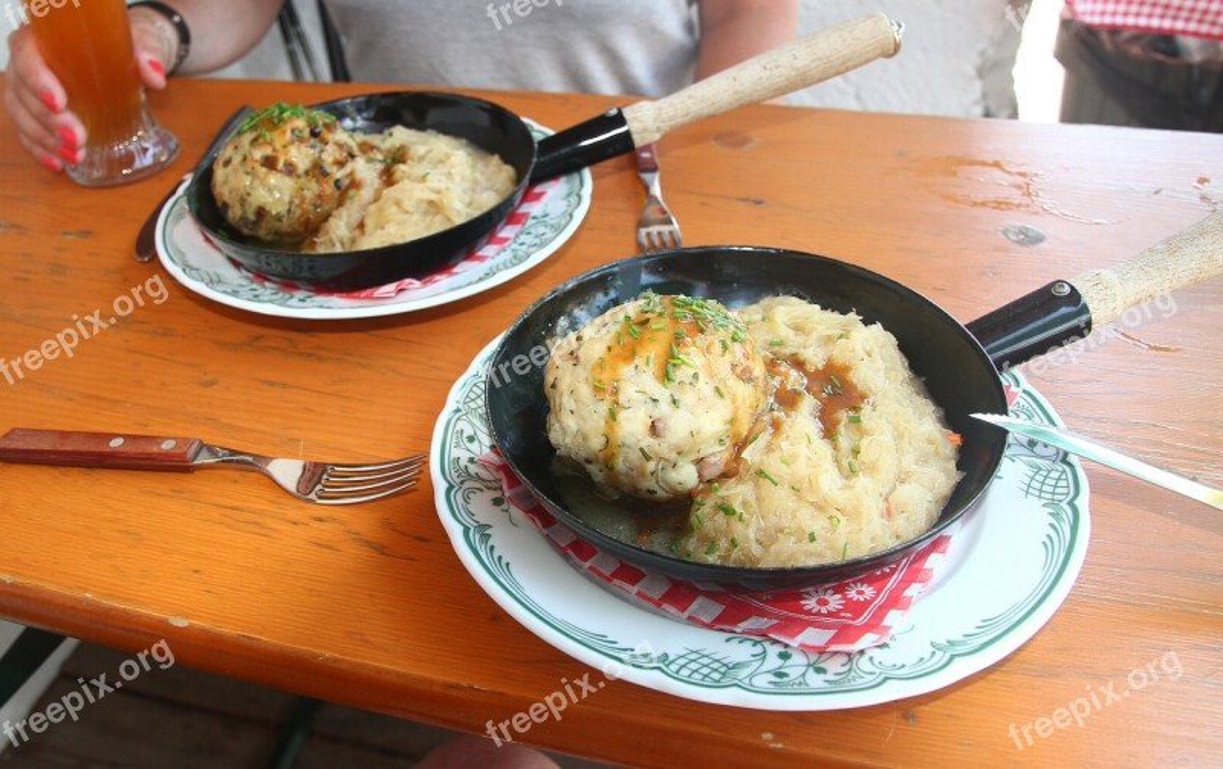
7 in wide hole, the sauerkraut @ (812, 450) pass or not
Yes.

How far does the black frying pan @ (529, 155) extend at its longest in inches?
About 17.3 in.

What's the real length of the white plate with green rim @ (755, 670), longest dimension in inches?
About 9.3 in.

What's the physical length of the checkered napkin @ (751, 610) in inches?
About 6.9 in.

